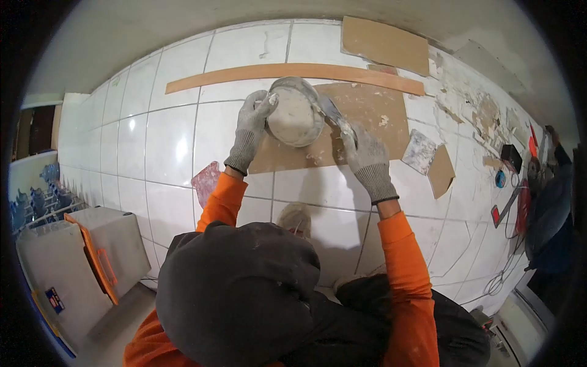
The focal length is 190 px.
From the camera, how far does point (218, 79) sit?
1.655ft

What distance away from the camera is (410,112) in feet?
1.50

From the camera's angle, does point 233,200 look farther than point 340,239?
No

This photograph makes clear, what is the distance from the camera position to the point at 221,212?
13.37 inches

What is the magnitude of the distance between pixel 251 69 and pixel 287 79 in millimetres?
185

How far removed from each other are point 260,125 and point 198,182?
0.37 m

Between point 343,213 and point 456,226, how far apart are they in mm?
468

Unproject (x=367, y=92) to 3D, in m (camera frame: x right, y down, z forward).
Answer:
(0.202, -0.284, 0.463)

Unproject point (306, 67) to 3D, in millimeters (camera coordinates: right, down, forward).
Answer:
(24, -365, 472)

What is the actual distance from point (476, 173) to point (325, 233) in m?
0.62

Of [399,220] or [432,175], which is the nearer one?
[399,220]

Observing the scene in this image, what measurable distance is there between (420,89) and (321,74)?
0.32m

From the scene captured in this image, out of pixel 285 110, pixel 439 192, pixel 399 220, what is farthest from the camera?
pixel 439 192

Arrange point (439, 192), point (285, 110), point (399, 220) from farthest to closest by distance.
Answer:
point (439, 192) > point (285, 110) > point (399, 220)

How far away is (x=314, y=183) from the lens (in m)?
0.54

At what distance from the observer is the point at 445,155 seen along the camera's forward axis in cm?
46.0

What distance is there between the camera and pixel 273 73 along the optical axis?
0.48 m

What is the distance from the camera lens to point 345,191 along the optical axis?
539mm

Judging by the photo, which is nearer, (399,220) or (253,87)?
(399,220)

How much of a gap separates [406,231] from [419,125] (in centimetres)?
34.7

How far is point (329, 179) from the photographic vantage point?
1.765ft

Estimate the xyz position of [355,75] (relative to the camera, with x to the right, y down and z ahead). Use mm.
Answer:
(168, -336, 456)

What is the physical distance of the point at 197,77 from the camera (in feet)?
1.66
